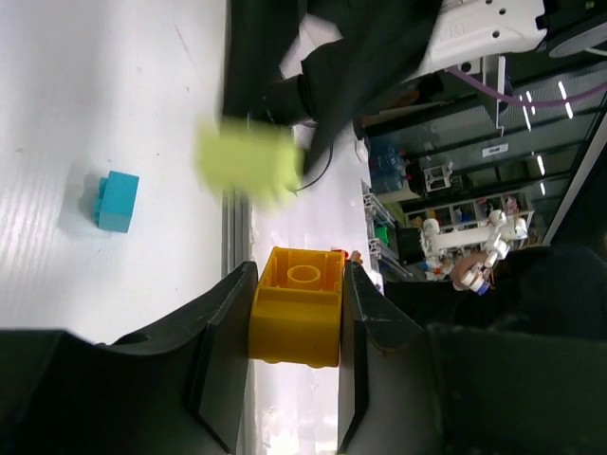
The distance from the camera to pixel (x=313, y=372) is 515 mm.
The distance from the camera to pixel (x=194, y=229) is 353 mm.
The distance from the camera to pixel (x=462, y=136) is 4358 mm.
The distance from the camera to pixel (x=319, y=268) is 146 mm.
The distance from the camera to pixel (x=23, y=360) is 36 mm.
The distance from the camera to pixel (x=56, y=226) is 234 mm.
